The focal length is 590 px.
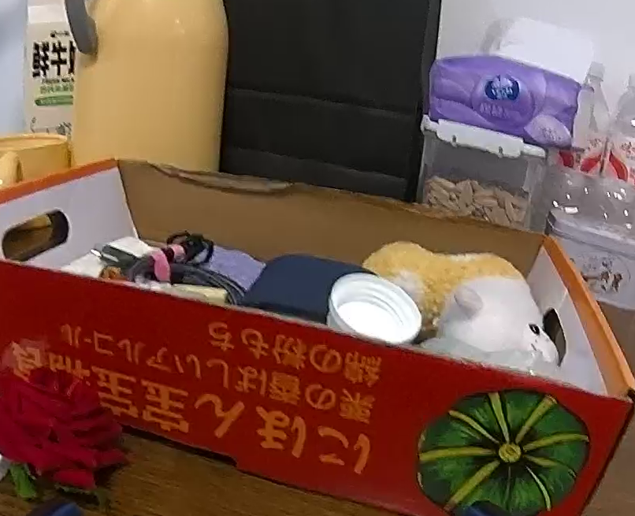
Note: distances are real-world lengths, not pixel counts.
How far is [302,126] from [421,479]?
43.7cm

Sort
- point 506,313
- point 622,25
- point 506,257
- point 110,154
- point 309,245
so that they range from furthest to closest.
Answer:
point 622,25
point 110,154
point 309,245
point 506,257
point 506,313

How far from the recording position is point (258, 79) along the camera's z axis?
1.902ft

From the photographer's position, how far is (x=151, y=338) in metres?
0.200

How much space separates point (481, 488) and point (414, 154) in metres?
0.408

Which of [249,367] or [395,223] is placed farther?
[395,223]

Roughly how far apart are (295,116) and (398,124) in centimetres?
10.2

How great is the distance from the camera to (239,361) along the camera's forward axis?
19.5 cm

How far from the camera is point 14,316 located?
0.704 feet

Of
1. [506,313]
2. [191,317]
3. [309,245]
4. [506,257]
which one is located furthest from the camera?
[309,245]

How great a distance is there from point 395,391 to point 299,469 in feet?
0.166

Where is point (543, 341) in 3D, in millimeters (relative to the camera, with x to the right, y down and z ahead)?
(108, 36, 264)

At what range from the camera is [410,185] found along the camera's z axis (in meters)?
0.558

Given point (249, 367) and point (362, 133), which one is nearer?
point (249, 367)

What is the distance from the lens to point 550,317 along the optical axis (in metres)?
0.304

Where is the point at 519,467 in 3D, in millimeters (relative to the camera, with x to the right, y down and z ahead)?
(70, 68, 182)

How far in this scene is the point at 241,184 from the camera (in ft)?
1.369

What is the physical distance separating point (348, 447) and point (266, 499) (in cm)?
3.8

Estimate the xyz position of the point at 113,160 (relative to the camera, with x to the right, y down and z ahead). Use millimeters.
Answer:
(-154, -79, 429)

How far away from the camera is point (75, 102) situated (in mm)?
482

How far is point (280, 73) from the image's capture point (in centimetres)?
57.1

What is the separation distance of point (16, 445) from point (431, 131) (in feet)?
1.447

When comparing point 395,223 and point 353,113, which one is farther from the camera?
point 353,113
